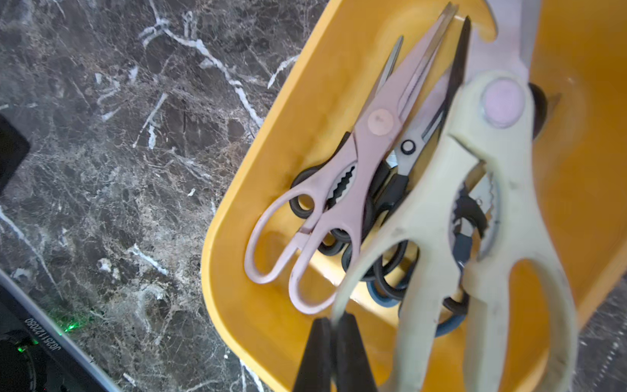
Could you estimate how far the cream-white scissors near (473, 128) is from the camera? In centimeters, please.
About 7.5 centimeters from the camera.
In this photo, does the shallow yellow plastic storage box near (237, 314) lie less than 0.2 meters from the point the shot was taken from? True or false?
True.
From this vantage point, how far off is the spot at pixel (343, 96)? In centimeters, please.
17.9 centimeters, roughly.
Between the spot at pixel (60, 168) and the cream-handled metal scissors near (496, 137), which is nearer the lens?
Pretty sure it's the cream-handled metal scissors near (496, 137).
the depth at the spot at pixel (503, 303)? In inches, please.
Close to 3.1 inches.
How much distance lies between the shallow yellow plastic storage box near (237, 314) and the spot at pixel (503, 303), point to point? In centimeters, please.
roughly 13.2 centimeters
